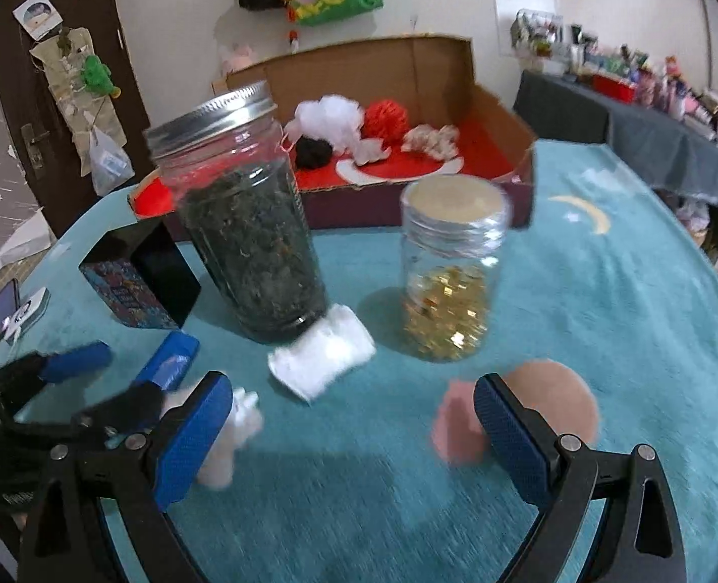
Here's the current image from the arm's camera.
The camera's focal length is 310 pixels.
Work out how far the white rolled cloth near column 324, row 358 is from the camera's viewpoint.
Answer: Somewhere near 13.8 centimeters.
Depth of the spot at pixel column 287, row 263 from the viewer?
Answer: 14.2 centimeters or so.
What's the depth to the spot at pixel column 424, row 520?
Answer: Its depth is about 9.4 centimeters.
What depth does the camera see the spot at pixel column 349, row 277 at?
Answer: That's 19.9 centimeters.
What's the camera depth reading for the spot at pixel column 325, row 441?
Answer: Roughly 12.6 centimeters.
